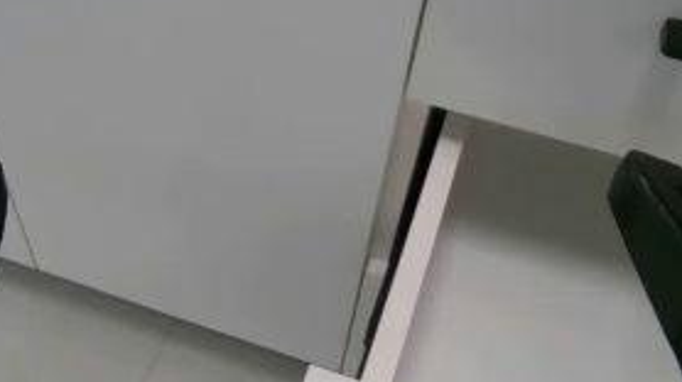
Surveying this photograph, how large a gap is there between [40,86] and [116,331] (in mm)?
448

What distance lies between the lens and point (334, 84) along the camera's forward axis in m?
0.568

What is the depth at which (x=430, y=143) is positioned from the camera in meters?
0.628

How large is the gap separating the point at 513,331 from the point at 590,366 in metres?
0.064

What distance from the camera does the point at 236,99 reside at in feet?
1.989

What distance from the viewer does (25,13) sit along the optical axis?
0.598 metres

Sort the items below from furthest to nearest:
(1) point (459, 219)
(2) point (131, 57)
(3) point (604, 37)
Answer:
(1) point (459, 219) → (2) point (131, 57) → (3) point (604, 37)

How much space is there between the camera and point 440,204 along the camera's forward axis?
0.568 m

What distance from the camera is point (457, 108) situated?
1.827 feet

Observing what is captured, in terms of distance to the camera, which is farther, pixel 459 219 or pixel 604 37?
pixel 459 219

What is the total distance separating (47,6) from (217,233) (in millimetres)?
261

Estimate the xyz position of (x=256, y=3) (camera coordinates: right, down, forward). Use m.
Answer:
(-0.058, -0.126, 0.536)

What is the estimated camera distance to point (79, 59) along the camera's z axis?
62.1cm

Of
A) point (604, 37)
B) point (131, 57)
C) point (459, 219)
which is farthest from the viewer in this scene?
point (459, 219)

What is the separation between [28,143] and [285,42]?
0.307 meters

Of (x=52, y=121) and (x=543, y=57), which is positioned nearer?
(x=543, y=57)

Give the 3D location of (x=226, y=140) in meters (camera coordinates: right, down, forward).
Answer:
(-0.095, -0.041, 0.645)

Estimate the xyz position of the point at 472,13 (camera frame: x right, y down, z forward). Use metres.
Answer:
(0.078, -0.108, 0.500)

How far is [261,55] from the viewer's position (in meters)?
0.567

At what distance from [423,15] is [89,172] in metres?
0.368

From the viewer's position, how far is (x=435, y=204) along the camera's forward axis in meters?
0.568

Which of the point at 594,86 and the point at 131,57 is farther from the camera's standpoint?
the point at 131,57

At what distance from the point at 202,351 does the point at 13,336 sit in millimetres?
248
